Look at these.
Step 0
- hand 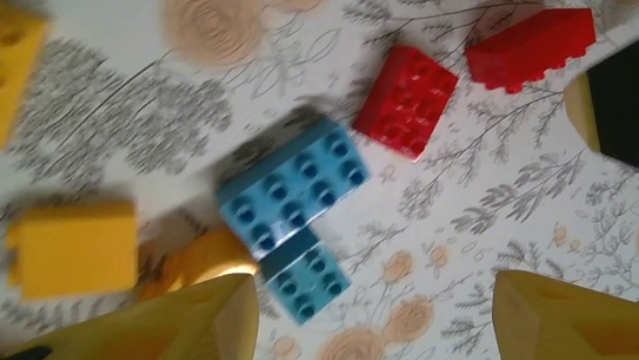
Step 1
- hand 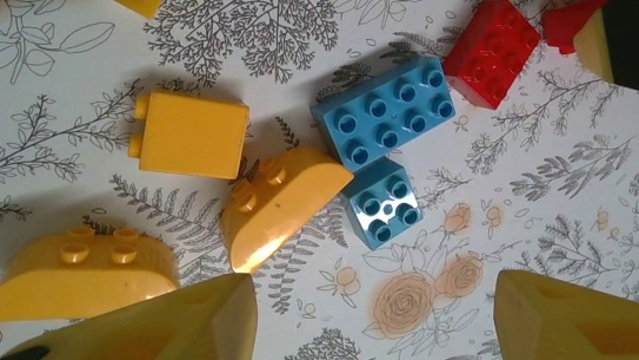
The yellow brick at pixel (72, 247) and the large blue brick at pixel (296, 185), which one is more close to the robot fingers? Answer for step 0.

Looks like the large blue brick.

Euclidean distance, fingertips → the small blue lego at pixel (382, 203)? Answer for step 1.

Close to 12.8 centimeters.

